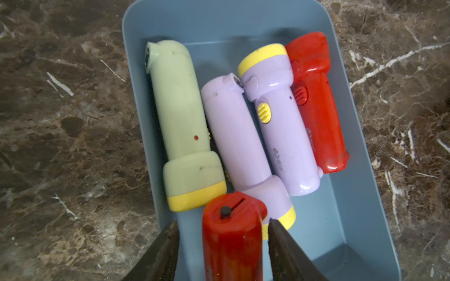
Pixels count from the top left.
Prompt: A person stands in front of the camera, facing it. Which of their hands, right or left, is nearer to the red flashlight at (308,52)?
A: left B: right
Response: A

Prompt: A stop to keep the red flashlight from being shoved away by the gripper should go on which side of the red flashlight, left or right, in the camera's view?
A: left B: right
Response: B

